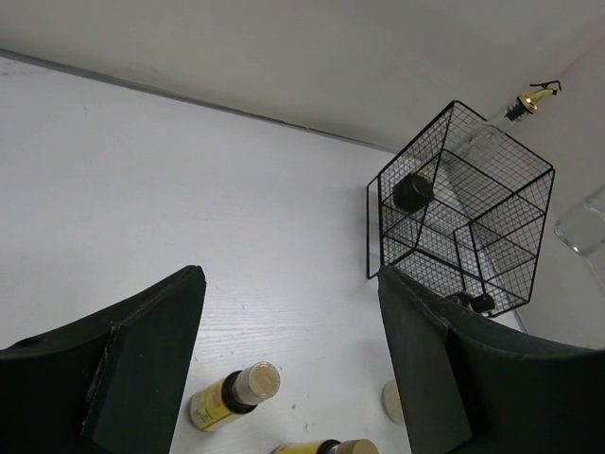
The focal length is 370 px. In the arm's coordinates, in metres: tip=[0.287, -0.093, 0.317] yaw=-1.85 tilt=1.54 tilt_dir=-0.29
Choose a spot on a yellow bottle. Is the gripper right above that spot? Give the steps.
Yellow bottle: pixel (236, 394)
Where the gripper would land: (150, 414)
Offset right in the image: about 0.049 m
Offset up in the image: about -0.001 m
Image right, in the arm's axes = (cos(yaw), sin(yaw)) = (cos(-1.85), sin(-1.85)) = (-0.276, -0.961)
Image up, in the arm's axes = (-sin(yaw), cos(yaw)) = (0.961, -0.276)
Move = offset right * image right + offset up * image up = 0.049 * (-0.276, -0.961) + (-0.001) * (0.961, -0.276) = (-0.014, -0.047) m
Goal = tip + move = (0.287, -0.093) + (-0.014, -0.047) = (0.273, -0.140) m
Length of the move = sqrt((-0.014)^2 + (-0.047)^2) = 0.049 m
Lined up (within 0.02 m)? 0.049 >= 0.02, so no
